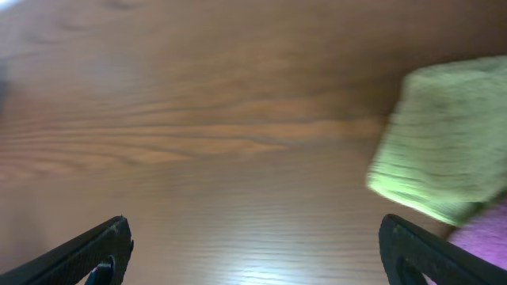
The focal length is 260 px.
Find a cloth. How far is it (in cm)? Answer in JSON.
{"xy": [439, 166], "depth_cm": 18.2}
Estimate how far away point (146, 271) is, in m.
0.28
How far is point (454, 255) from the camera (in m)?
0.06
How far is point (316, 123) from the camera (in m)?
0.23
